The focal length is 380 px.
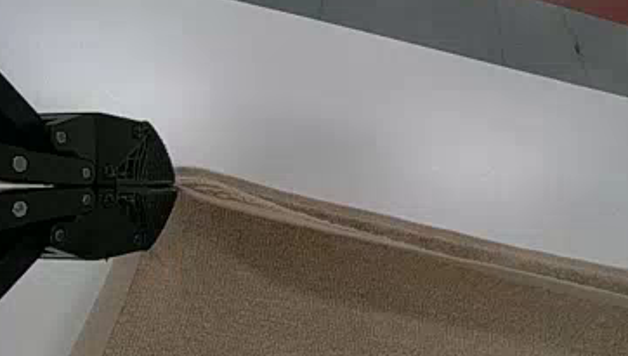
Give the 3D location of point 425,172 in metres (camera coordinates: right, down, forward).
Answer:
(0.091, -0.004, 0.309)

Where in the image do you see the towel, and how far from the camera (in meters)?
(349, 325), 0.250 meters

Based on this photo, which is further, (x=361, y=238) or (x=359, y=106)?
(x=359, y=106)

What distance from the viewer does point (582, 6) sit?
6.592 feet

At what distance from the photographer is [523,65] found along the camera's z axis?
1687mm

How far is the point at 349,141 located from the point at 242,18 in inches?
5.93

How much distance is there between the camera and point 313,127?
305 millimetres

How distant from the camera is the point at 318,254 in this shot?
259 millimetres

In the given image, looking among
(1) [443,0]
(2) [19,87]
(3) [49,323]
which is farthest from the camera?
(1) [443,0]

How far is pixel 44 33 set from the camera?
0.287m

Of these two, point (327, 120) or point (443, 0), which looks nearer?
point (327, 120)

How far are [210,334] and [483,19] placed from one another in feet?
6.380

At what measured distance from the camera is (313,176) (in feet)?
0.938

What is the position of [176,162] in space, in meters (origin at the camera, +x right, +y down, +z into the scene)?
(-0.099, -0.011, 0.267)

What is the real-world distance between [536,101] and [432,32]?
1.428 meters

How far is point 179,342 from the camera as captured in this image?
0.220 metres

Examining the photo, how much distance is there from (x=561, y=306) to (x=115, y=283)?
31.3 centimetres

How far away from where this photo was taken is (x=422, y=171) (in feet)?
1.015
